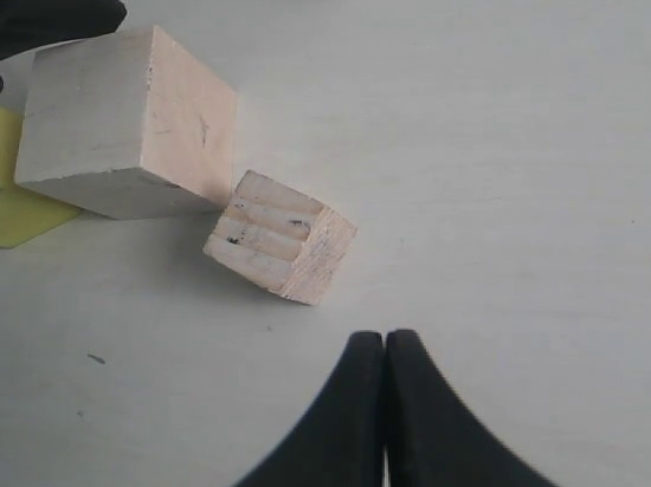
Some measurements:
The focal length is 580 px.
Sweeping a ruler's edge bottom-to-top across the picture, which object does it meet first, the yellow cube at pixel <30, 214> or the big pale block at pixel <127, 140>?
the yellow cube
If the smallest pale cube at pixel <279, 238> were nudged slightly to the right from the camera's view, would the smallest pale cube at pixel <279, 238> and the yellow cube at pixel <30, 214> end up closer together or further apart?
further apart
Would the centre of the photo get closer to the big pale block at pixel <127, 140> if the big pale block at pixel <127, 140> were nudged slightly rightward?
yes
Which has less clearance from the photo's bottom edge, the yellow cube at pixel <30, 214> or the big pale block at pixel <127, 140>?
the yellow cube
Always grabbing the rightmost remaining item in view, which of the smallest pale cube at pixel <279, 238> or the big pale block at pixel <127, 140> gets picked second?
the big pale block
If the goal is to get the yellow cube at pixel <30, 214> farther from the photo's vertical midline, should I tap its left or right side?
right
